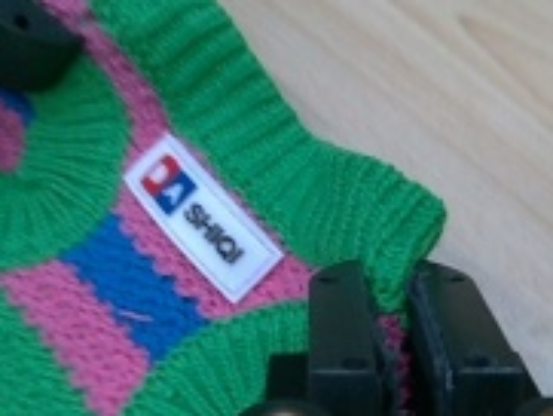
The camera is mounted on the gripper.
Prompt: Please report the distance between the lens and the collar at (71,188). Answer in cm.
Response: Its depth is about 14.7 cm.

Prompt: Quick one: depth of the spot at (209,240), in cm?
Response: Depth: 12.6 cm.

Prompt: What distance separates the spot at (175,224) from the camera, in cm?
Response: Around 13.1 cm.

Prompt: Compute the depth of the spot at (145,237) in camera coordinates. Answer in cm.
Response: Roughly 13.3 cm.

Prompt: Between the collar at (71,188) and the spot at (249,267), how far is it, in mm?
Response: 49 mm

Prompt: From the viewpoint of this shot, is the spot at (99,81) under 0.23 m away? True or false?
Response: true

